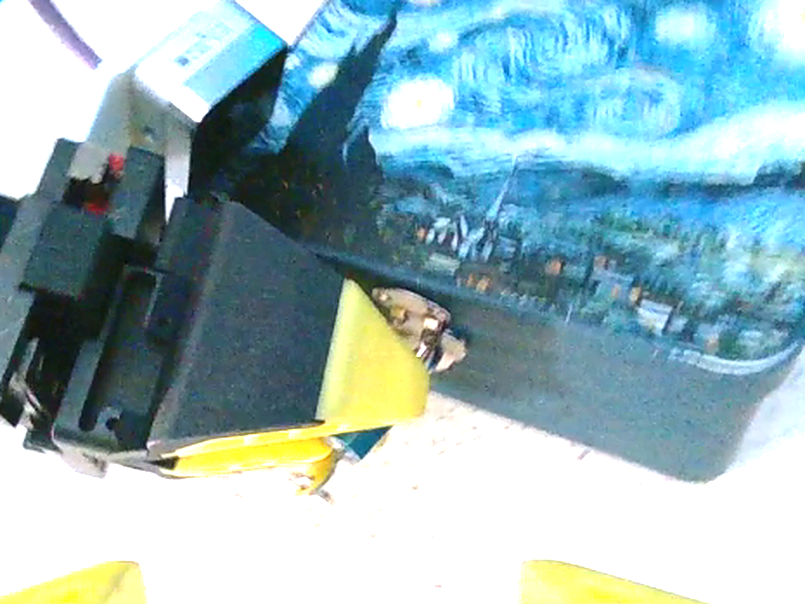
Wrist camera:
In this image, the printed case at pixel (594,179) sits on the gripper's right.
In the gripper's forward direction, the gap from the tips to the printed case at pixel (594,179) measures 10.4 cm.
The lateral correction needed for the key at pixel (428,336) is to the right.
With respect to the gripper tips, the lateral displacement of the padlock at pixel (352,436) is 0.7 cm right.
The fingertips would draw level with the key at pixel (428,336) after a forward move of 9.7 cm.
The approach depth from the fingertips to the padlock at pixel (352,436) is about 7.8 cm.
